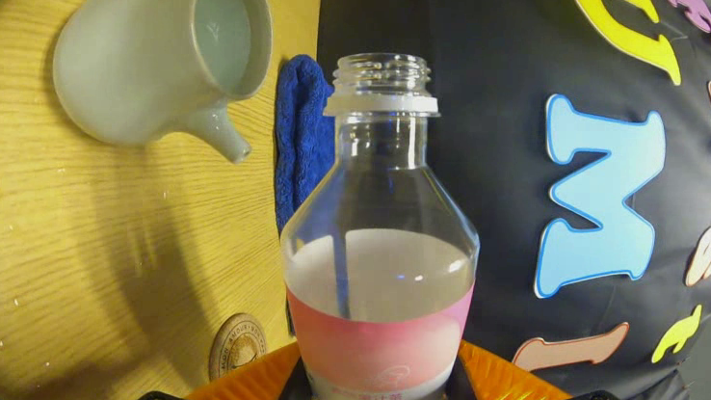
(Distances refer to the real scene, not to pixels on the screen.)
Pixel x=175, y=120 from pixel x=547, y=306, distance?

621 mm

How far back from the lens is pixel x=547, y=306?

462 mm

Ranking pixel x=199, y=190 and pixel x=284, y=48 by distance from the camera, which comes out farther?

pixel x=284, y=48

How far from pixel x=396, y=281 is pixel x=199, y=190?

185 mm

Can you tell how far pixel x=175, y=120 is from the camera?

107 mm

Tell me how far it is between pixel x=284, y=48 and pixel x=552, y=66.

388 mm

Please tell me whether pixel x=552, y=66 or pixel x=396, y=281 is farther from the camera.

pixel x=552, y=66

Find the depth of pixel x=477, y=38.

366 mm

